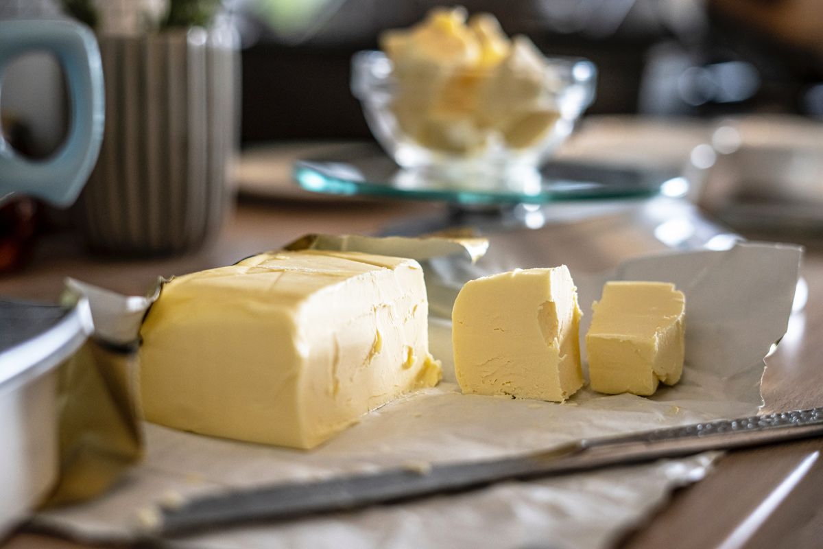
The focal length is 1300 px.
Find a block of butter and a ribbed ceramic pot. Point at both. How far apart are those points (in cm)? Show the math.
Block of butter: pixel (287, 346), depth ≈ 42.4 cm
Ribbed ceramic pot: pixel (163, 141), depth ≈ 59.3 cm
Difference in the image plane ≈ 11.1 cm
Depth difference = 59.3 - 42.4 = 16.9 cm
Straight-line distance = √(difference in the image plane² + depth difference²) = √(11.1² + 16.9²) = 20.2 cm
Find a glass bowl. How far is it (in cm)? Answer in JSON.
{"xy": [472, 114], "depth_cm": 65.1}
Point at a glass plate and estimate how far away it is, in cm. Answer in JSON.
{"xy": [478, 187], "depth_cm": 64.6}
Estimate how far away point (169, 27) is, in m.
0.592
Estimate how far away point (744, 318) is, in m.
0.498
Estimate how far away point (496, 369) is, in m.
0.467
